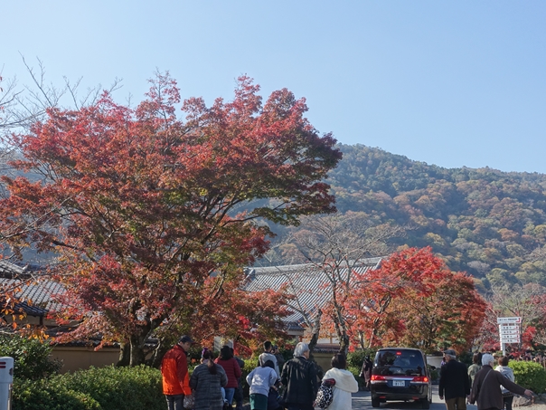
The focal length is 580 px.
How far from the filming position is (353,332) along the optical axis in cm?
2821

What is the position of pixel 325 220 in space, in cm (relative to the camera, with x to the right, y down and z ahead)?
(247, 72, 2725)

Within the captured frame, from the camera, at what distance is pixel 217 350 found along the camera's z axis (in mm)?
18230

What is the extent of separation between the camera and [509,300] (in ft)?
137

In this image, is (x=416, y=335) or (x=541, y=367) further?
(x=416, y=335)

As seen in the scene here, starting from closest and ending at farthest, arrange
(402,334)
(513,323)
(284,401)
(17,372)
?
(284,401), (17,372), (513,323), (402,334)

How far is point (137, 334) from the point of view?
545 inches

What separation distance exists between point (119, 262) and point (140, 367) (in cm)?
235

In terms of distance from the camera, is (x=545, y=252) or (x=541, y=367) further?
(x=541, y=367)

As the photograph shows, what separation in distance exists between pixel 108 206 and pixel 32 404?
5.38 meters

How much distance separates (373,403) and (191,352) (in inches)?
239

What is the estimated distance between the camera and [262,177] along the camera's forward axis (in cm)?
1353

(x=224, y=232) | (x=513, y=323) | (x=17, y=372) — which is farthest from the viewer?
(x=513, y=323)

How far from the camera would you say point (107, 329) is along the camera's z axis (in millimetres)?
12906

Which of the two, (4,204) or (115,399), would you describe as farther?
(4,204)

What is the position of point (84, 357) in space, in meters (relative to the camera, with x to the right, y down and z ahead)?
(-5.97, 4.84, 18.55)

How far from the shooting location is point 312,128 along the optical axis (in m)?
15.3

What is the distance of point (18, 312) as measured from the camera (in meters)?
16.3

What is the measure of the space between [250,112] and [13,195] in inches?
256

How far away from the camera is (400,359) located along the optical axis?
57.4 ft

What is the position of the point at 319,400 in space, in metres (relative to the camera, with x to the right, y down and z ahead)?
(0.60, 2.53, 7.58)

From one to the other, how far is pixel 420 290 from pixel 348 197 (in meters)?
50.5

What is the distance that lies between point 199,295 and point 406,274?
16.1 m
